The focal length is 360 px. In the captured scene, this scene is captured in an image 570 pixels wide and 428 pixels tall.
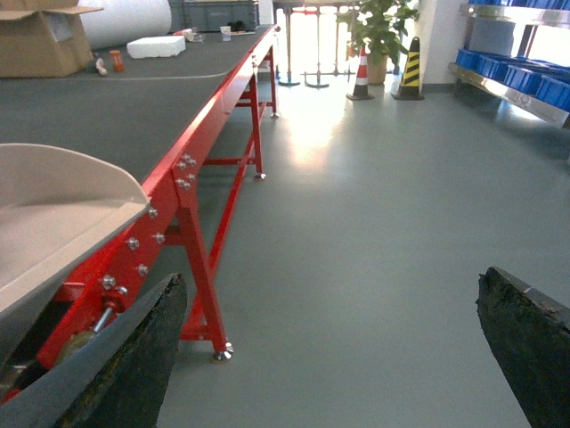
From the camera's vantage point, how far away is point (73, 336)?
1.321 feet

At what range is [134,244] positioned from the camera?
53.9 centimetres

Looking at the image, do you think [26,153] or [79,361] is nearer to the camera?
[79,361]

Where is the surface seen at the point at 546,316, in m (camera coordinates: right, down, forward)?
(0.054, 0.020, 0.075)

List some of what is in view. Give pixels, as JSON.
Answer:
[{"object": "grey floor", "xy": [373, 224]}]

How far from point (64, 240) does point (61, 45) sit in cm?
156.6

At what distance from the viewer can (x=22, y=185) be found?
0.35 meters

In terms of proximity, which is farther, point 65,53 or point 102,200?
point 65,53

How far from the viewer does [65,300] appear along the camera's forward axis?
447mm

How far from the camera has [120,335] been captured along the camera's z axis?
7.2cm

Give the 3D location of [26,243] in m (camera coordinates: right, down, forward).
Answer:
(-0.238, 0.021, 0.314)

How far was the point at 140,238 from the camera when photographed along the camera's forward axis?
1.862ft

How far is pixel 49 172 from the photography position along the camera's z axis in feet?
1.14

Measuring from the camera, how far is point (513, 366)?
8.7 cm

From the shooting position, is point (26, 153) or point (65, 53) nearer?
point (26, 153)

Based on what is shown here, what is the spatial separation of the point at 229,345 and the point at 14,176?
1.07 meters

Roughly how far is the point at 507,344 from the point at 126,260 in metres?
0.53

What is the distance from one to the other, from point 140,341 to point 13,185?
0.38 m
